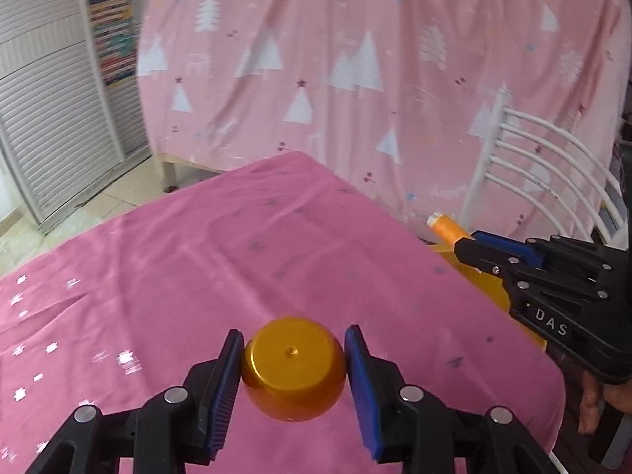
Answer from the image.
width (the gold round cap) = 3.7 cm
